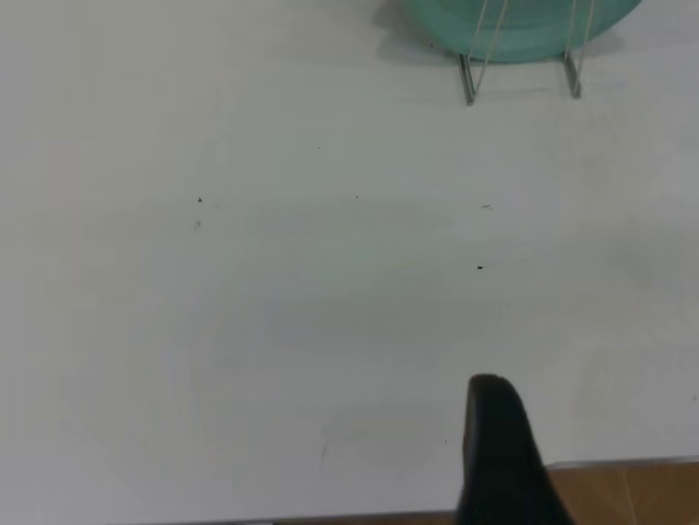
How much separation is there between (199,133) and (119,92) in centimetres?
8.1

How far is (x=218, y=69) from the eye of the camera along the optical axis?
1.820ft

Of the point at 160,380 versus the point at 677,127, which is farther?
the point at 677,127

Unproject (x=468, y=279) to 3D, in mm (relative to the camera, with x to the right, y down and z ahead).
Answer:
(78, 6, 467)

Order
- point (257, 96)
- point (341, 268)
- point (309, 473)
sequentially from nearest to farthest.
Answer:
point (309, 473) < point (341, 268) < point (257, 96)

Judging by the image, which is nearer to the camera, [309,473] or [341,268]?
[309,473]

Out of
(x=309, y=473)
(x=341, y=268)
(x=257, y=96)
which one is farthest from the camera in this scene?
(x=257, y=96)

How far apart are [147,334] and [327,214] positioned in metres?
0.151

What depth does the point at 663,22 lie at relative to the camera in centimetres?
56.0

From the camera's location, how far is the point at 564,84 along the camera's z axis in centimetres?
53.6

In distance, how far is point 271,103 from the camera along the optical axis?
53.9 centimetres

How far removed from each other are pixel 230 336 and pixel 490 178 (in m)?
0.223

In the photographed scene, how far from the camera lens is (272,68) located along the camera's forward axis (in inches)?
21.79

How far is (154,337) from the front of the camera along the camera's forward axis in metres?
0.457

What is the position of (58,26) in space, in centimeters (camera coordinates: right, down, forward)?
(-25.6, -21.0, 58.1)

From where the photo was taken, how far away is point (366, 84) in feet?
1.783

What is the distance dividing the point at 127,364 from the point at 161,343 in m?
0.025

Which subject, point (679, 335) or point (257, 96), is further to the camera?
point (257, 96)

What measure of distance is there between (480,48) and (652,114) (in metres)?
0.142

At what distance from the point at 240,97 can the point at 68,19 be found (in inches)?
7.06

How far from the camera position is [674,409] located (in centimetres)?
42.4

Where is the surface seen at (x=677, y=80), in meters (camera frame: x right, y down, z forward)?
(0.253, -0.150, 0.534)

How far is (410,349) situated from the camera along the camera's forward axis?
447 mm
